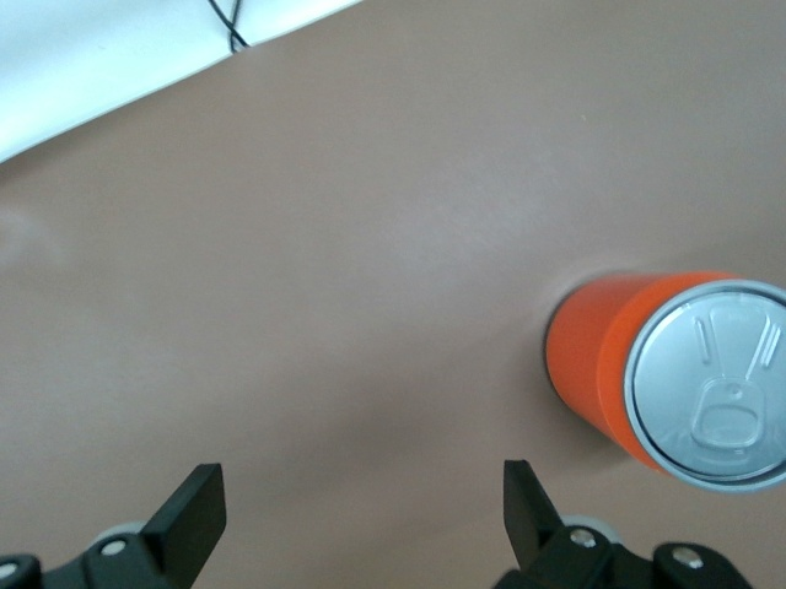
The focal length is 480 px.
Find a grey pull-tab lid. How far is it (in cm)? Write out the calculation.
Location: (705, 373)
Edges: (705, 284), (705, 487)
Span in the image = 487 - 284 = 203 px
Physical span ≈ 16.0 cm
Depth = focal length * physical span / span in the image = 480 * 16.0 / 203 = 37.8 cm
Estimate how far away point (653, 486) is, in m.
0.579
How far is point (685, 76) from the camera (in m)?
0.555
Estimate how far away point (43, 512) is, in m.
0.614
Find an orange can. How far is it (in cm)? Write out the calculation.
Location: (656, 356)
Edges: (665, 274), (665, 470)
Span in the image = 470 - 274 = 196 px
Physical span ≈ 16.3 cm
Depth = focal length * physical span / span in the image = 480 * 16.3 / 196 = 39.9 cm
